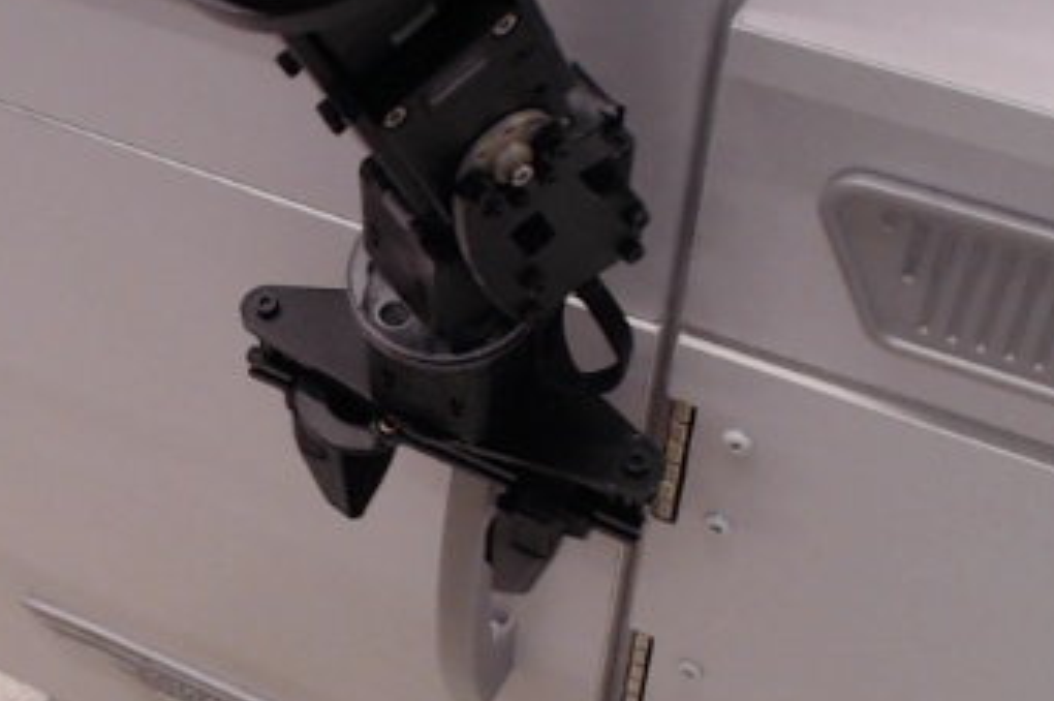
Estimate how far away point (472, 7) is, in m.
0.29
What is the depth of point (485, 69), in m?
0.30
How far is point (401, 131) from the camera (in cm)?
30.2
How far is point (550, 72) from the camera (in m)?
0.31
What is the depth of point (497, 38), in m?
0.30
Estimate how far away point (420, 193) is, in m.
0.32
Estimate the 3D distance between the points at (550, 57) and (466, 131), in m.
0.02
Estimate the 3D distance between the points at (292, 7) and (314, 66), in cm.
3.2
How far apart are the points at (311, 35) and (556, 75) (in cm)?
5.3
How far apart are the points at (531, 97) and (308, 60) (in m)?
0.05
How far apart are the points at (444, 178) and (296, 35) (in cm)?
5.0
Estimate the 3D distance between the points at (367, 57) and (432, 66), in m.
0.01
